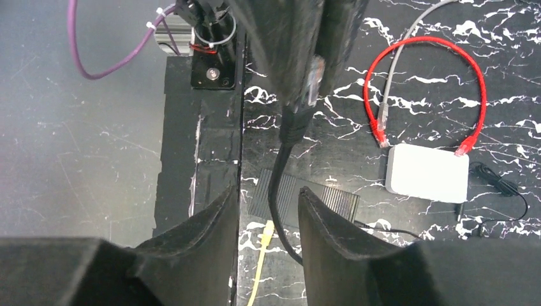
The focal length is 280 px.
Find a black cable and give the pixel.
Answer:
[275, 192]

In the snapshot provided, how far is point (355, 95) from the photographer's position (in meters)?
0.43

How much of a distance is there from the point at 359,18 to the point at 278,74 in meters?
0.03

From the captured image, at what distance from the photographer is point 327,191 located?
1.315 feet

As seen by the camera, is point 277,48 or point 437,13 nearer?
point 277,48

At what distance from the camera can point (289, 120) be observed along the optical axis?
0.12 metres

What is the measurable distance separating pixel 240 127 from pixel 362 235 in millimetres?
359

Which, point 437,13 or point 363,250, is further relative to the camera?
point 437,13

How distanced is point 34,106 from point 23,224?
183 mm

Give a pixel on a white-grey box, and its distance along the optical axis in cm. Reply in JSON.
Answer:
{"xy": [425, 171], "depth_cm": 38.1}

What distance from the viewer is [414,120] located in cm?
41.7

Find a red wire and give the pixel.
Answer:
[450, 45]

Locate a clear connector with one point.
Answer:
(312, 80)

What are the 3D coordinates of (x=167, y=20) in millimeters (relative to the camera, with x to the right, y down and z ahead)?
(-163, -214, 433)

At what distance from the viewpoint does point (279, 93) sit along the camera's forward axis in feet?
0.37

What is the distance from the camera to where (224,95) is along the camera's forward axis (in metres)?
0.43

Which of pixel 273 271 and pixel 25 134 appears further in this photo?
pixel 25 134

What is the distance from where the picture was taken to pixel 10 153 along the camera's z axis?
42.4cm

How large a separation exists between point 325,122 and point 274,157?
9.5cm

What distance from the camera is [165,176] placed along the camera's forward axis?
0.41 m

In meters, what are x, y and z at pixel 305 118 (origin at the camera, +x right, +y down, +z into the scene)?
(0.015, -0.016, 0.121)
